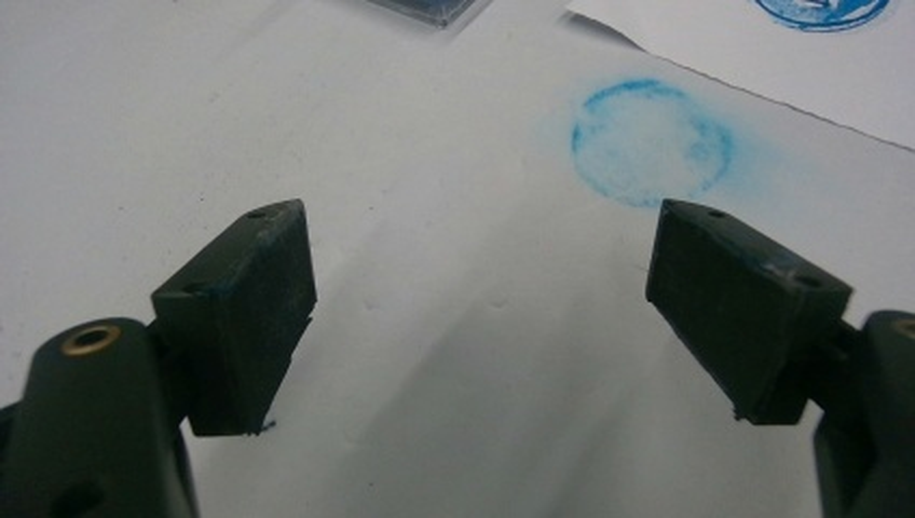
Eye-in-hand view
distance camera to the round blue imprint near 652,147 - 0.141 metres
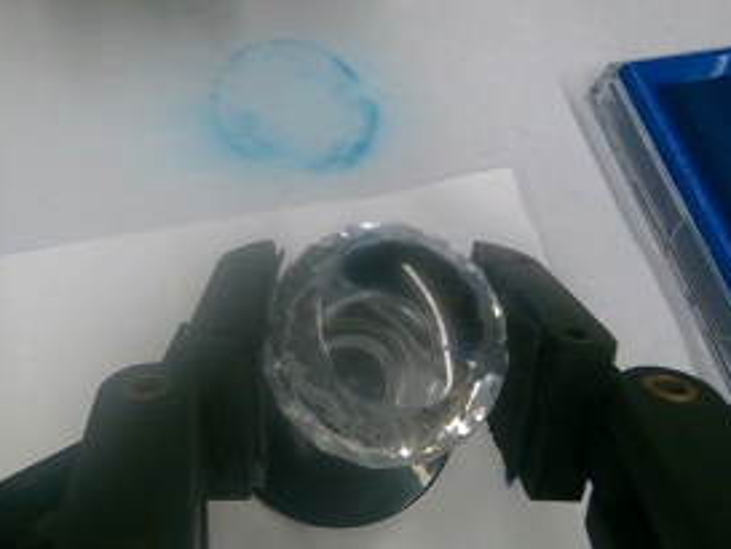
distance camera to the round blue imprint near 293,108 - 0.168 metres
